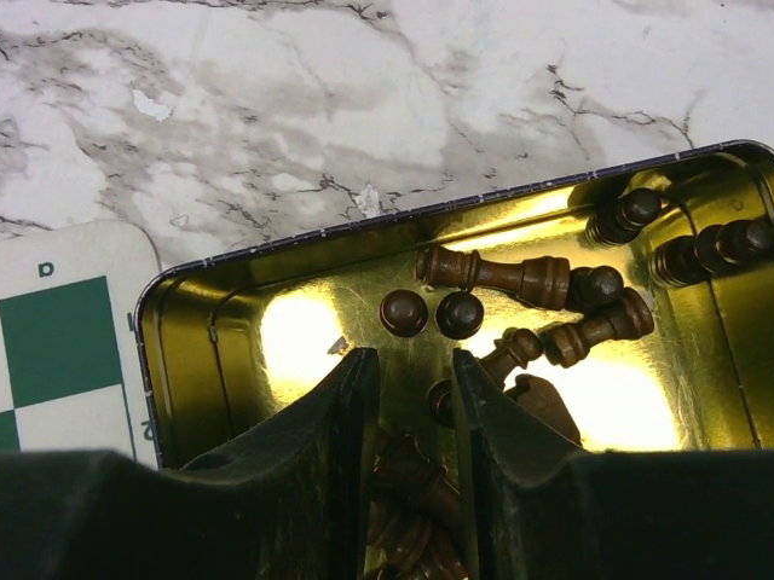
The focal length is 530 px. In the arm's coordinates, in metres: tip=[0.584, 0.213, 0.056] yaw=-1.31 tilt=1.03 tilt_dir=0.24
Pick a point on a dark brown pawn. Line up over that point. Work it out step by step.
Dark brown pawn: pixel (619, 320)
Going straight down, the gripper lands at: (414, 361)
Gap right in the image ≈ 0.065 m
Gap up in the image ≈ 0.012 m
Image right, in the arm's axes = (cos(yaw), sin(yaw)) = (cos(-1.31), sin(-1.31)) = (0.258, -0.966)
Image up, in the arm's axes = (-sin(yaw), cos(yaw)) = (0.966, 0.258)
Move = gap right × image right + gap up × image up = 0.065 × (0.258, -0.966) + 0.012 × (0.966, 0.258) = (0.028, -0.060) m
New position = tip + move = (0.584, 0.213) + (0.028, -0.060) = (0.612, 0.153) m
Length of the move = √(0.028² + (-0.060)²) = 0.066 m
Lined up to begin with (within 0.02 m)? 0.066 ≥ 0.02, so no
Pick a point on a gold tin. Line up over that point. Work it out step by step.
Gold tin: pixel (737, 381)
Going straight down, the gripper lands at: (414, 361)
Gap right in the image ≈ 0.109 m
Gap up in the image ≈ -0.008 m
Image right, in the arm's axes = (cos(yaw), sin(yaw)) = (cos(-1.31), sin(-1.31)) = (0.258, -0.966)
Image up, in the arm's axes = (-sin(yaw), cos(yaw)) = (0.966, 0.258)
Move = gap right × image right + gap up × image up = 0.109 × (0.258, -0.966) + (-0.008) × (0.966, 0.258) = (0.020, -0.107) m
New position = tip + move = (0.584, 0.213) + (0.020, -0.107) = (0.604, 0.106) m
Length of the move = √(0.020² + (-0.107)²) = 0.109 m
Lined up to begin with (within 0.02 m)? 0.109 ≥ 0.02, so no
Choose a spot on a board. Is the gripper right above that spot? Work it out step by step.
Board: pixel (28, 367)
Going straight down, the gripper lands at: (414, 361)
Gap right in the image ≈ -0.131 m
Gap up in the image ≈ -0.001 m
Image right, in the arm's axes = (cos(yaw), sin(yaw)) = (cos(-1.31), sin(-1.31)) = (0.258, -0.966)
Image up, in the arm's axes = (-sin(yaw), cos(yaw)) = (0.966, 0.258)
Move = gap right × image right + gap up × image up = -0.131 × (0.258, -0.966) + (-0.001) × (0.966, 0.258) = (-0.035, 0.126) m
New position = tip + move = (0.584, 0.213) + (-0.035, 0.126) = (0.549, 0.339) m
Length of the move = √((-0.035)² + 0.126²) = 0.131 m
Lined up (within 0.02 m)? 0.131 ≥ 0.02, so no
